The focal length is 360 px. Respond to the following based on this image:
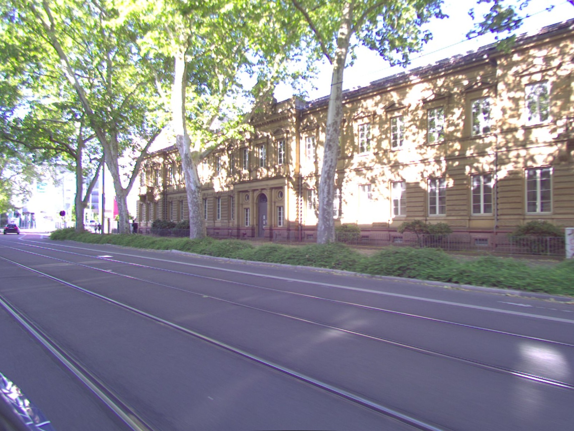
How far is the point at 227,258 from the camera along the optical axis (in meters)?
16.2

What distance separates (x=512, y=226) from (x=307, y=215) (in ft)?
48.1

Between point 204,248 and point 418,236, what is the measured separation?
1268 cm

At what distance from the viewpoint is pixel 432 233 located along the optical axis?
746 inches

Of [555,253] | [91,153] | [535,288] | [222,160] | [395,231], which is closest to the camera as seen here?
[535,288]

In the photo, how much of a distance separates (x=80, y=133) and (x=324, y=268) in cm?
3318

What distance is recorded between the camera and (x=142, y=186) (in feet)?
160

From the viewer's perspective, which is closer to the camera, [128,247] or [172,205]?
[128,247]

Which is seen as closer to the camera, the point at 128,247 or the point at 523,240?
the point at 523,240

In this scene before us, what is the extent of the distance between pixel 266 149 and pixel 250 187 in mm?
3651

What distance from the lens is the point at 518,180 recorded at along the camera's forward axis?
17.7 meters

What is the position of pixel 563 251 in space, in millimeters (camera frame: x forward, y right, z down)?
(16267, 12856, 1619)

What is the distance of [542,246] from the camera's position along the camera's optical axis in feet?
50.0

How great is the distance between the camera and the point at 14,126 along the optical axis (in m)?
30.5

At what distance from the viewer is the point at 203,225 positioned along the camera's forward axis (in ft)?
64.6

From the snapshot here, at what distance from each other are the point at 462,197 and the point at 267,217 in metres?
16.1

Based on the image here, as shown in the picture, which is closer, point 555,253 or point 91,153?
point 555,253

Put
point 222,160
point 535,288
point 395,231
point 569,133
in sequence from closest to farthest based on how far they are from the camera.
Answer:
1. point 535,288
2. point 569,133
3. point 395,231
4. point 222,160

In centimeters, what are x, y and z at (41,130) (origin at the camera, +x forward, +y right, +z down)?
(3193, -2148, -721)

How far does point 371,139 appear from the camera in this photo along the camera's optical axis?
24.3m

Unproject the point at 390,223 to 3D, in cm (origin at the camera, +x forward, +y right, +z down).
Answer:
(2326, 680, 54)

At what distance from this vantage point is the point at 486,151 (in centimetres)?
1905

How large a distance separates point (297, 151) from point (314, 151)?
1.65 m
